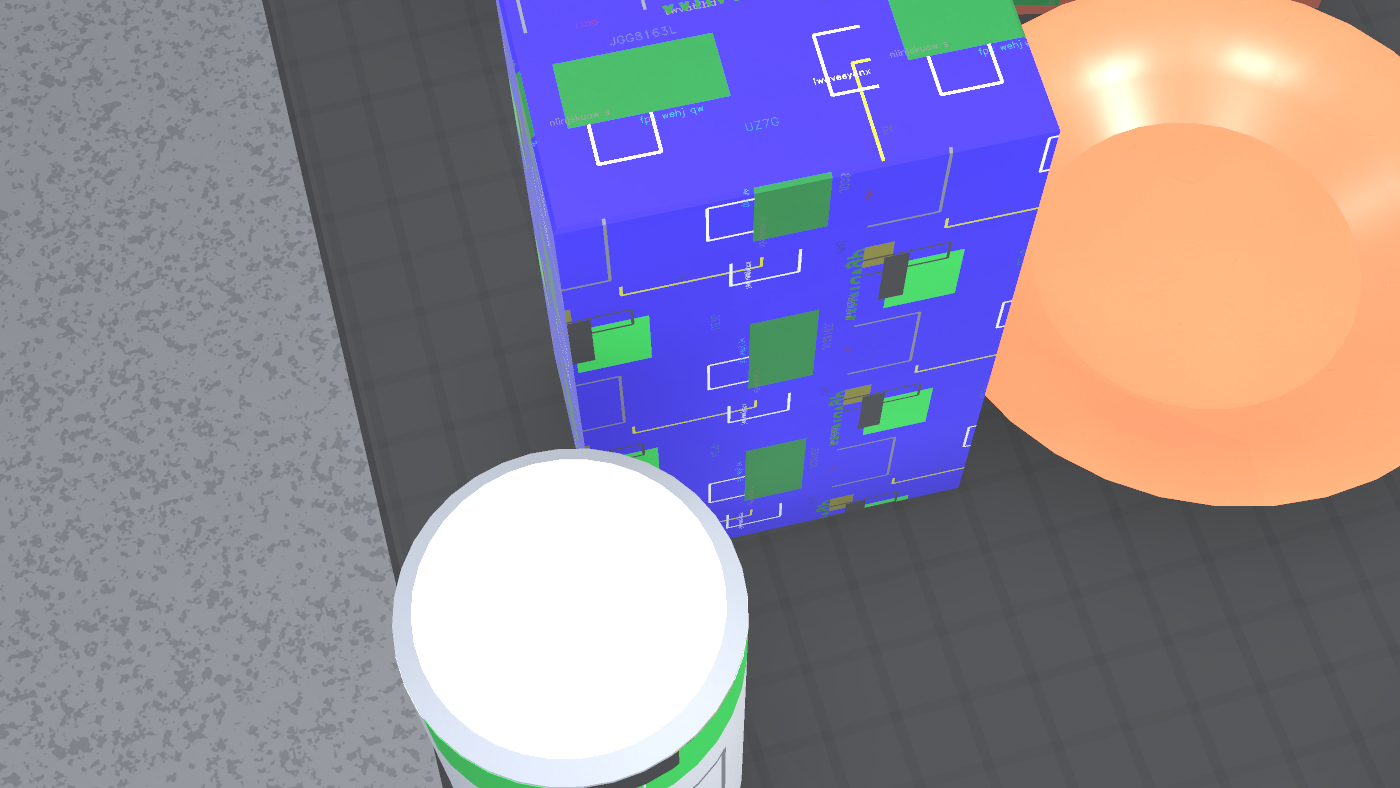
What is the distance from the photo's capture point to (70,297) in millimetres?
1232

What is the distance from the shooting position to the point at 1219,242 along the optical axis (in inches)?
20.94

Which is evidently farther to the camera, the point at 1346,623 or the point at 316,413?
the point at 316,413

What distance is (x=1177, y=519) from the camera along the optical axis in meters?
0.503

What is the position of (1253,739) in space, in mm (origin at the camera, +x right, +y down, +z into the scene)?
(133, 83, 478)

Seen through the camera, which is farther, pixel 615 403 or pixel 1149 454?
pixel 1149 454

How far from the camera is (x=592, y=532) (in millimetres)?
372

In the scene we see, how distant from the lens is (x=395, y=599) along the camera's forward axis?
1.214 ft

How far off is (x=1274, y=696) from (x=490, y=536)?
0.215 metres

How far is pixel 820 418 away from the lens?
44.6 centimetres

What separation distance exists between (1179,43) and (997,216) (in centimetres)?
19.4

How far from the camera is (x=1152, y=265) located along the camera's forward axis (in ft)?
1.736

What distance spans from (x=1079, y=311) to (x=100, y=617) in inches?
30.58

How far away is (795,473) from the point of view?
472 millimetres

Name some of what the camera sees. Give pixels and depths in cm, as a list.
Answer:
- plate [1212, 252]: 53.1 cm

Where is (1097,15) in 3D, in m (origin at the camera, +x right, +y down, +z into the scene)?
(0.109, -0.103, 0.544)

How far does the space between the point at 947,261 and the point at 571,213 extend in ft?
0.273

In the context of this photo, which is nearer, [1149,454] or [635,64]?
[635,64]
